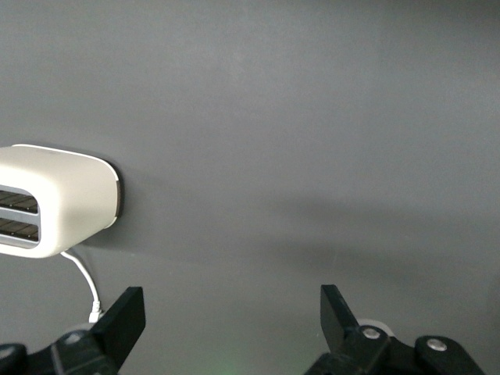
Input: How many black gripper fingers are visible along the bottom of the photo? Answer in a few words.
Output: Two gripper fingers
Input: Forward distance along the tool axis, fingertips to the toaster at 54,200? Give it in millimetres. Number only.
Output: 236
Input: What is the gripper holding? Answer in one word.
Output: Nothing
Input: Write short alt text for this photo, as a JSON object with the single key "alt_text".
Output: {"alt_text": "A white toaster with a white cord on a plain grey surface, seen above the black fingers of a gripper"}
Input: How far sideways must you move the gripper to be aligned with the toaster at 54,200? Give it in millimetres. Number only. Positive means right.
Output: -252
